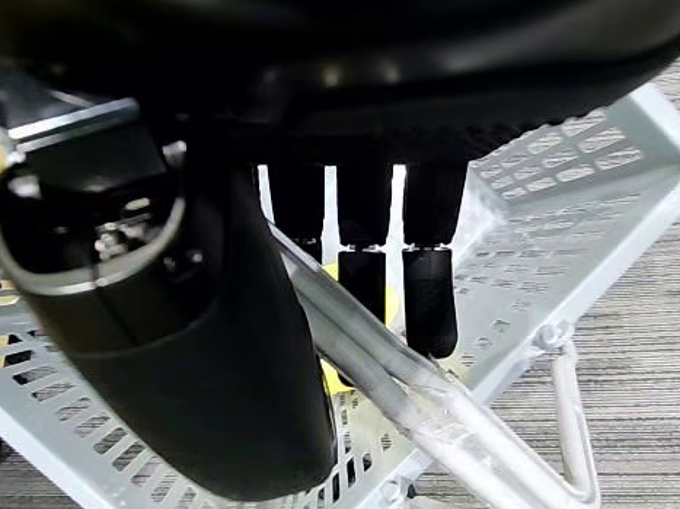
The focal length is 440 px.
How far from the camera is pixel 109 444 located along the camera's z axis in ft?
0.900

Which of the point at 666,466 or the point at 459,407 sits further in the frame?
the point at 666,466

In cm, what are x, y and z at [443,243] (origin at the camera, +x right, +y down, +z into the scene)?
(3.0, -0.3, 13.0)

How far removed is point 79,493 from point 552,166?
0.385 m

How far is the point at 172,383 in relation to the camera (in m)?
0.066

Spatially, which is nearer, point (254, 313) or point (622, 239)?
point (254, 313)

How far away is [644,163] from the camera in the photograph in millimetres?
277

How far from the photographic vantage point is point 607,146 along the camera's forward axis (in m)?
0.287

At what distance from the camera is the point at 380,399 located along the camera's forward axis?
111mm

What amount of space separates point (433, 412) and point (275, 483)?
4.8cm

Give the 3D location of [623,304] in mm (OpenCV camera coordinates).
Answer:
(377, 68, 582)

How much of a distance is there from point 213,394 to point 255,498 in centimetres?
3.9

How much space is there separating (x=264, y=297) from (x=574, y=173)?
327 millimetres

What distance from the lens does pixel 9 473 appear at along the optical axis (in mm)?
602

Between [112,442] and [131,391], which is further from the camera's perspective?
[112,442]

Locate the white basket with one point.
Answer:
[571,217]

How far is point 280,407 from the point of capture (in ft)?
0.263

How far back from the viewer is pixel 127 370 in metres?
0.063
